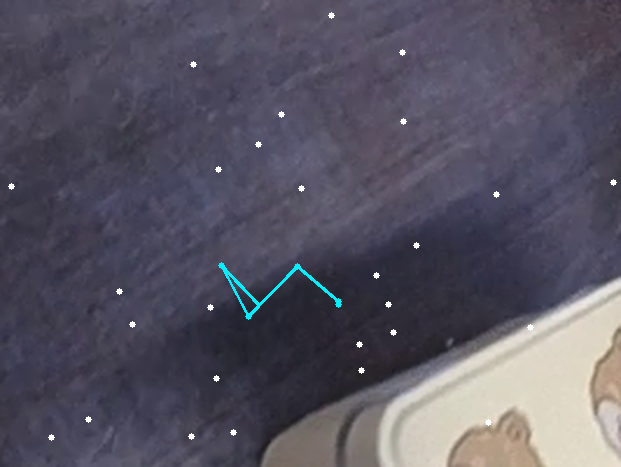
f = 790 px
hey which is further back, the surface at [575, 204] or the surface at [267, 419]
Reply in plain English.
The surface at [575, 204] lies farther out.
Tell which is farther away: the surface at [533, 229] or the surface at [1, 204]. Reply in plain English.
The surface at [533, 229] lies farther out.
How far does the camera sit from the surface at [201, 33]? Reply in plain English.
Estimated at 22.6 cm.
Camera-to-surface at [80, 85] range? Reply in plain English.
Around 20.2 cm.
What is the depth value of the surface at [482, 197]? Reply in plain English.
Its depth is about 26.3 cm.
